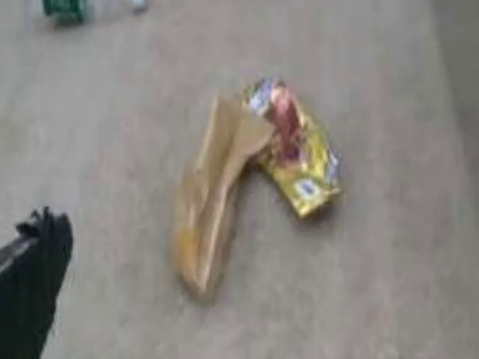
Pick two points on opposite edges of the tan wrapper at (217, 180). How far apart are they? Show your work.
True size: about 17.4 cm
Edges: (182, 277), (244, 107)
Size in the image = sqrt((244 - 182)^2 + (277 - 107)^2) = 181 px
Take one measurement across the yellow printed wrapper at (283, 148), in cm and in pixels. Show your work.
True size: about 7.9 cm
Edges: (260, 166), (317, 122)
Size in the image = sqrt((317 - 260)^2 + (166 - 122)^2) = 72 px
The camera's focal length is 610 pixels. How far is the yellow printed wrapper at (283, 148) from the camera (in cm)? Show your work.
Depth = focal length * true size / size in the image = 610 * 7.9 / 72 = 66.9 cm
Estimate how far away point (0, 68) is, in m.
0.865
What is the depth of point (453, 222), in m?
0.607
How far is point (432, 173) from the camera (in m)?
0.648
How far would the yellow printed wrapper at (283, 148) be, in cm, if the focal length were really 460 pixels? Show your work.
Depth = focal length * true size / size in the image = 460 * 7.9 / 72 = 50.5 cm
